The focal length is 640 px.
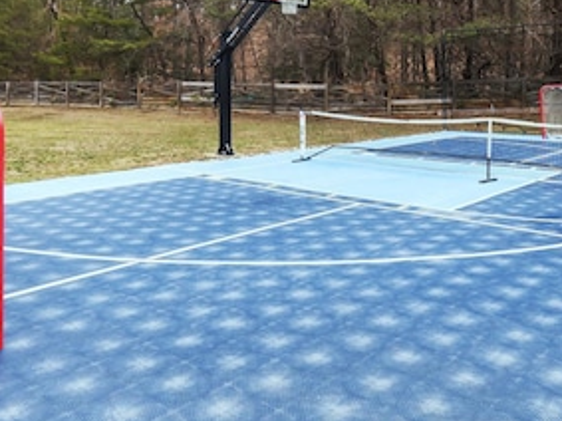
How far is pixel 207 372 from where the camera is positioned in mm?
3242

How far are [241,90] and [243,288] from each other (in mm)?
18600

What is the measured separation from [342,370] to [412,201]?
4.52 meters

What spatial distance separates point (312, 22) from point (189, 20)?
218 inches

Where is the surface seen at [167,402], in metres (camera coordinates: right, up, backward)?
(-0.51, -0.84, -2.95)

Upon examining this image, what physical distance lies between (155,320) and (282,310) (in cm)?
78

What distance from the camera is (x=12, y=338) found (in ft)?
11.9

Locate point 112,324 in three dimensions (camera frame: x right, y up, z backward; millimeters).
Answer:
(-994, -659, -3832)

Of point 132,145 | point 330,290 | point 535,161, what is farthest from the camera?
point 132,145

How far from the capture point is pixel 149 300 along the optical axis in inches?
167

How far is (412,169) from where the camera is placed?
10.0m

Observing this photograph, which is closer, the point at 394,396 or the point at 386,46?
the point at 394,396

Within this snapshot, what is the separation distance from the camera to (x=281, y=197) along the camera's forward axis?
7896 millimetres

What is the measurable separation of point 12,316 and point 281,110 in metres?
18.1

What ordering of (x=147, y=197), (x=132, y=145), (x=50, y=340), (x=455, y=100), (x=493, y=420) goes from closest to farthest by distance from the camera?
(x=493, y=420) → (x=50, y=340) → (x=147, y=197) → (x=132, y=145) → (x=455, y=100)

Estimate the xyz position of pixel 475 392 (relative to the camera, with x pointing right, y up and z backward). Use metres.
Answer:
(0.88, -0.81, -3.03)

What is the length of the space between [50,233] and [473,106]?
653 inches

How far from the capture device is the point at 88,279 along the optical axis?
15.3 ft

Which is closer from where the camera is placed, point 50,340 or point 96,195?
point 50,340

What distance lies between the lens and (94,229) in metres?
6.17

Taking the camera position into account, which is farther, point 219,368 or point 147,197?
point 147,197

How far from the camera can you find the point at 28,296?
14.1 feet

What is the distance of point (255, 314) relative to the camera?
4.01 m
